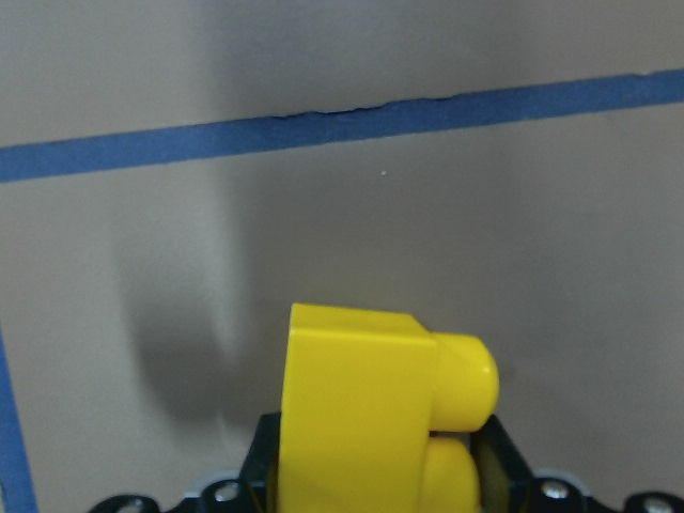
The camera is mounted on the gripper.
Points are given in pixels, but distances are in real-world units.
How far do you reckon pixel (412, 479) is from pixel (372, 405)? Answer: 0.9 in
Pixel (372, 405) closer than 10 in to the lens? Answer: Yep
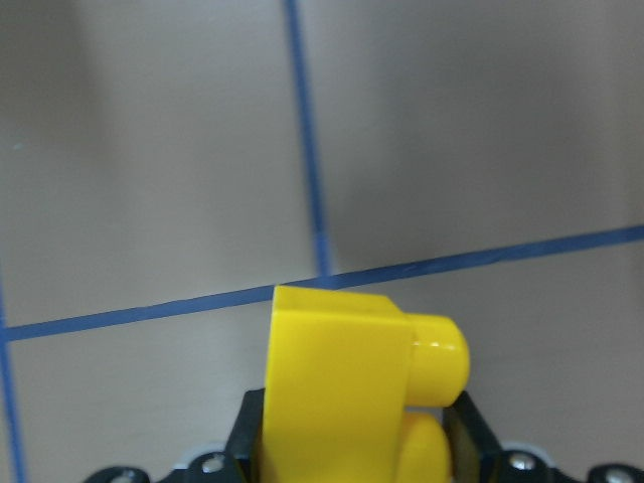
How far do you reckon pixel (211, 69) is from pixel (486, 19)? Answer: 7.4 in
Pixel (163, 123) closer than 7 in to the lens? Answer: Nope
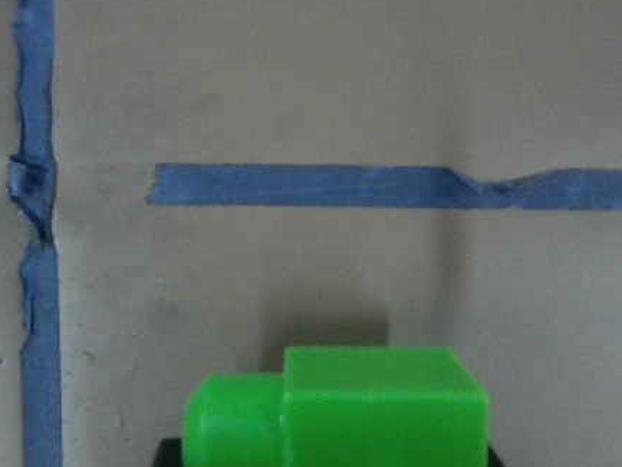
How far do you reckon pixel (346, 88) is from pixel (308, 424)? Answer: 3.2 in
Pixel (338, 336) closer than 5 in to the lens? Answer: Nope
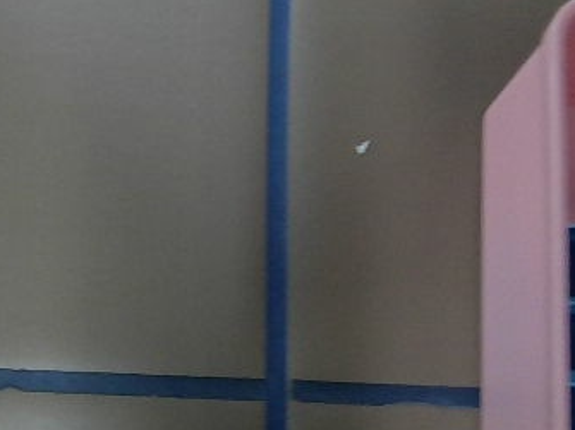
How far do you reckon pixel (121, 136) is from pixel (261, 38)? Answer: 3.2 in
Pixel (429, 247) closer than 20 in to the lens? Answer: Yep
